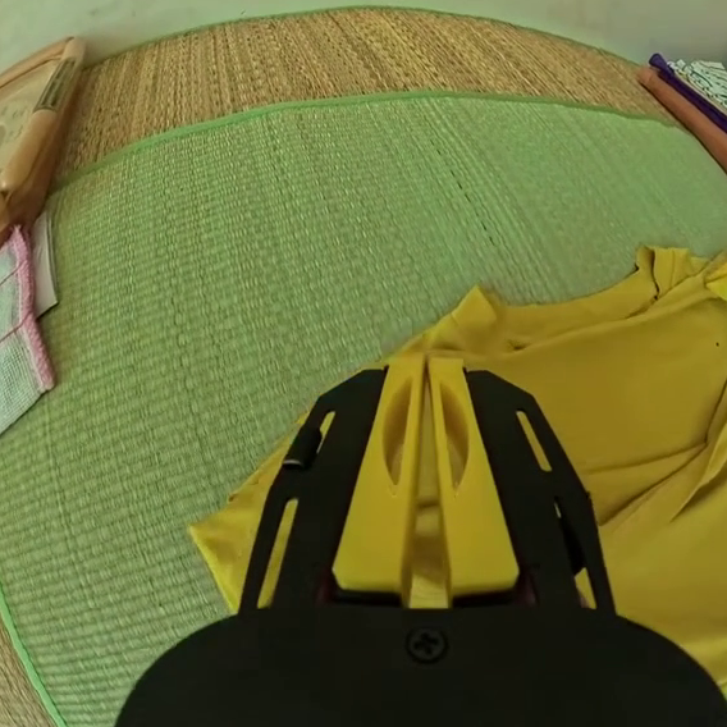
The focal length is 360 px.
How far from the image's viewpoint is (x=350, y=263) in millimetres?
289

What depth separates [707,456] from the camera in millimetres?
235

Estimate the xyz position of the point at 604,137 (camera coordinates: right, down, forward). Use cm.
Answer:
(36.3, -36.4, 41.4)

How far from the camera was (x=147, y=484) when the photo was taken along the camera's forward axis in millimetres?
222

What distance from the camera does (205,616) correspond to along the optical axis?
7.70 inches

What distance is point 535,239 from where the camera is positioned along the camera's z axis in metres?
0.32

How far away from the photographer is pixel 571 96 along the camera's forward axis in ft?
1.47

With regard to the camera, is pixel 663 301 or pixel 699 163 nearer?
pixel 663 301

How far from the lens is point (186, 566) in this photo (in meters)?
0.21

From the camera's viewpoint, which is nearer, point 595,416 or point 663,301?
point 595,416

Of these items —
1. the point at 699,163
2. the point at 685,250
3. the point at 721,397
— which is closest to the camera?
the point at 721,397

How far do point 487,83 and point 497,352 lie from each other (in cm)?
44.5

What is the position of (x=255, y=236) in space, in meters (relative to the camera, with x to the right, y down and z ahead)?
(-0.094, -0.106, 0.291)

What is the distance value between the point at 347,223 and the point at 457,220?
0.10 meters

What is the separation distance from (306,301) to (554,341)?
0.680 ft

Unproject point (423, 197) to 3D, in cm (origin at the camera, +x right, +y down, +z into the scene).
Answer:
(5.3, -16.0, 32.2)

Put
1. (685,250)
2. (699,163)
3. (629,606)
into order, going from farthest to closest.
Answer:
(699,163), (685,250), (629,606)

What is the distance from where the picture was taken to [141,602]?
0.19 meters

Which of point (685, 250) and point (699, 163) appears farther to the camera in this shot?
point (699, 163)

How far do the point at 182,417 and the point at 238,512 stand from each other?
7.7cm

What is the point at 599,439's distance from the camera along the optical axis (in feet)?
0.83

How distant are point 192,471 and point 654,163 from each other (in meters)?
0.75

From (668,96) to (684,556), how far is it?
3.208ft
